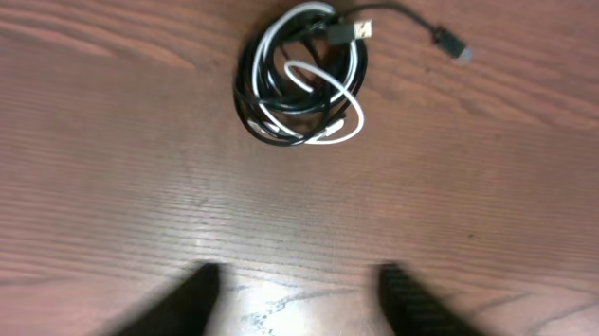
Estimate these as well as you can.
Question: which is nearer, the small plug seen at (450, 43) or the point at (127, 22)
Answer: the point at (127, 22)

